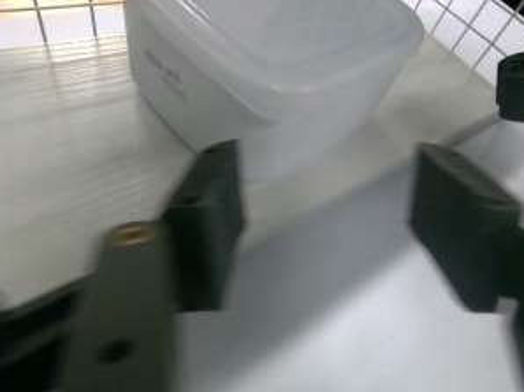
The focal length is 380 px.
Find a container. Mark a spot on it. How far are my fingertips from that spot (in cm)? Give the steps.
Where the fingertips would meet: at (336, 188), depth ≈ 11.2 cm
Container: at (269, 50), depth ≈ 14.4 cm
Ahead = object depth - fingertip depth = 14.4 - 11.2 = 3.2 cm
Right of the fingertips ≈ -2.2 cm
Down from the fingertips ≈ -5.1 cm
Distance = sqrt(ahead^2 + right^2 + down^2) = sqrt(3.2^2 + (-2.2)^2 + (-5.1)^2) = 6.4 cm
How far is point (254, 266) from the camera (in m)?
0.175
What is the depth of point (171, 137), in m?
0.185
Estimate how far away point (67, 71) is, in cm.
19.4
